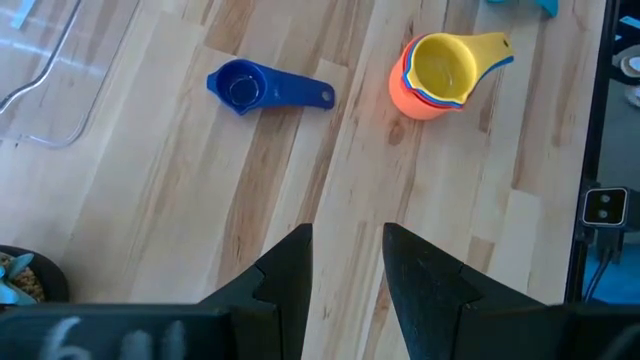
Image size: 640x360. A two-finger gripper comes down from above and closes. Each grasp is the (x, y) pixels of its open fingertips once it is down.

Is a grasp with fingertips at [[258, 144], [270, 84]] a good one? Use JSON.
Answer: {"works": false, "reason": "finger_hits_object"}

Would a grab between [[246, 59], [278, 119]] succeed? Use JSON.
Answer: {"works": true}

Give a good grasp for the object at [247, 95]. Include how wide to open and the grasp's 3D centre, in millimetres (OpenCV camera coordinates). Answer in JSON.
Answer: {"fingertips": [[267, 122], [276, 66]], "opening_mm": 66, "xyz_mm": [-55, -97, 352]}

